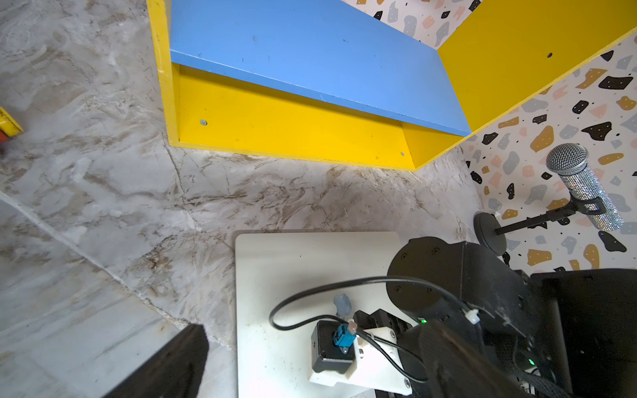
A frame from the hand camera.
**Which is closer: pixel (372, 24), the lid at (276, 276)?**
lid at (276, 276)

**Which is closer: pixel (99, 115), pixel (545, 37)?**
pixel (99, 115)

**Which is closer: pixel (405, 136), pixel (216, 190)?**
pixel (216, 190)

**does pixel (169, 194) sit further than 64 centimeters away from the lens
Reply YES or NO.**
NO

**Tell me the distance between the camera and pixel (196, 288). Answer in cm. No need to be exact.**
27

**Estimate the real-world distance between pixel (196, 288) and the lid at (276, 276). Answer in cm. No need to be exact.**
10

**How far apart are pixel (372, 24) and pixel (169, 194) in real space, point to point? Answer in cm. No need to be exact.**
41

